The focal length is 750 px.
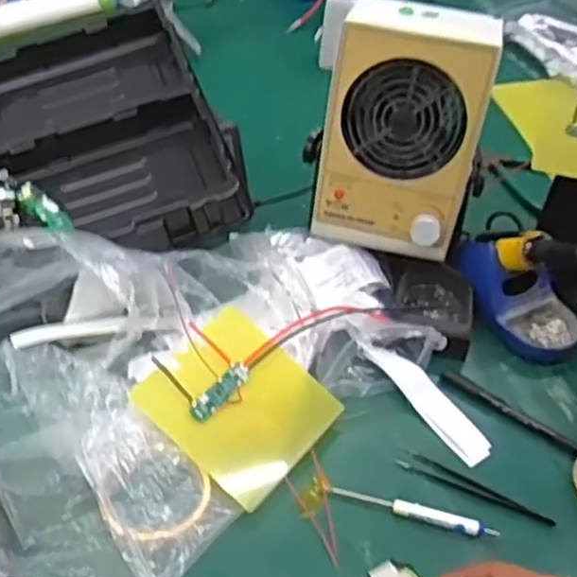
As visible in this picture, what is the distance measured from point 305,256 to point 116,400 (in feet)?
0.88

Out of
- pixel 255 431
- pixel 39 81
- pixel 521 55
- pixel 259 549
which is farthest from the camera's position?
pixel 521 55

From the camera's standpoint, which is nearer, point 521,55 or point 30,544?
point 30,544

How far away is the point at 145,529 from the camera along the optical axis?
21.34 inches

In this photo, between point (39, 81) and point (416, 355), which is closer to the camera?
point (416, 355)

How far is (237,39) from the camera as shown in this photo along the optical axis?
3.699 ft

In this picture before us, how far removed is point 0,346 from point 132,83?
1.114ft

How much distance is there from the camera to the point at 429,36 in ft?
2.10

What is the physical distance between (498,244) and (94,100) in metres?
0.45

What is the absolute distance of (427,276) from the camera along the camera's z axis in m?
0.78

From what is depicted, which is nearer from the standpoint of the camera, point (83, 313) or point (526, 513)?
point (526, 513)

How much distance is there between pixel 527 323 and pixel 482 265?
0.07 m

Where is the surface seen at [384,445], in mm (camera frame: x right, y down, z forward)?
(84, 138, 654)

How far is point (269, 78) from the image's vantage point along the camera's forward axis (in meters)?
1.07

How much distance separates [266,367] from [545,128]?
16.29 inches

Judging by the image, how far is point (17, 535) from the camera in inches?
19.44

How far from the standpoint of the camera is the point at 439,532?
590mm

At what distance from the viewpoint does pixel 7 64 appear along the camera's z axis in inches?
33.31

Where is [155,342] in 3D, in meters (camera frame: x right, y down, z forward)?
(-0.125, 0.052, 0.698)

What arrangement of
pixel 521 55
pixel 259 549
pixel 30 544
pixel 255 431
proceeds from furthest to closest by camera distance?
pixel 521 55 > pixel 255 431 > pixel 259 549 > pixel 30 544

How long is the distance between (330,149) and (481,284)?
7.79 inches

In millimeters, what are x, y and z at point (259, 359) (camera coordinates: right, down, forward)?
(-25, 63, 648)

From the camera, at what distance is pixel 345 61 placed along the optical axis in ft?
2.20
